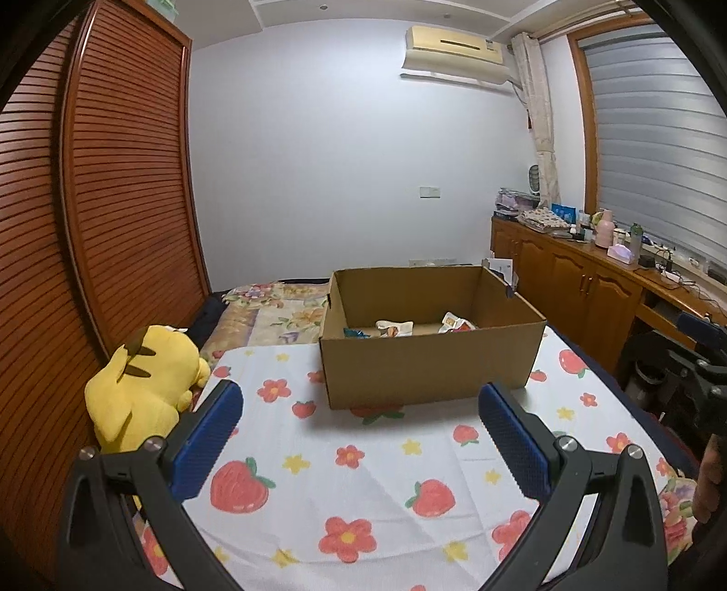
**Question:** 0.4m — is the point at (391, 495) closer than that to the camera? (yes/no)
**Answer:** yes

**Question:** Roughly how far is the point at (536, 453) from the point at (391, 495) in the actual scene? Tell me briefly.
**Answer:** From the point at (536, 453) to the point at (391, 495) it is 24.7cm.

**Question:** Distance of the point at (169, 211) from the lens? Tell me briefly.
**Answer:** Measured from the camera, the point at (169, 211) is 87.4cm away.

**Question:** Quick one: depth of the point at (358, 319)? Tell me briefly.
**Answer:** In camera coordinates, the point at (358, 319) has a depth of 56.2cm.

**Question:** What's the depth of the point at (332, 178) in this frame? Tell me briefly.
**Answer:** Measured from the camera, the point at (332, 178) is 197.5cm away.

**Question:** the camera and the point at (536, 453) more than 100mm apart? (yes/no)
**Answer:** no

